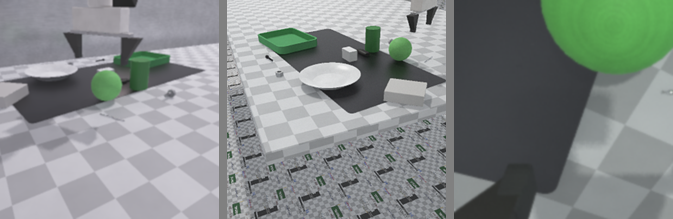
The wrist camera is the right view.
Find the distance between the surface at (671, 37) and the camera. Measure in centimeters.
The camera is 13.9 centimeters from the surface at (671, 37).

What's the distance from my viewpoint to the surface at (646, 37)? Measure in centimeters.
It's about 13.3 centimeters away.

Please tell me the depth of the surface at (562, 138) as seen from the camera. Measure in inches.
It's roughly 9.8 inches from the lens.

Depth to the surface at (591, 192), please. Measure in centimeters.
The depth is 27.7 centimeters.

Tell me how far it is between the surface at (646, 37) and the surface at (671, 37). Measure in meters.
About 0.014 meters, straight-line.

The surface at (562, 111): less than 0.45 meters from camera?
Yes.

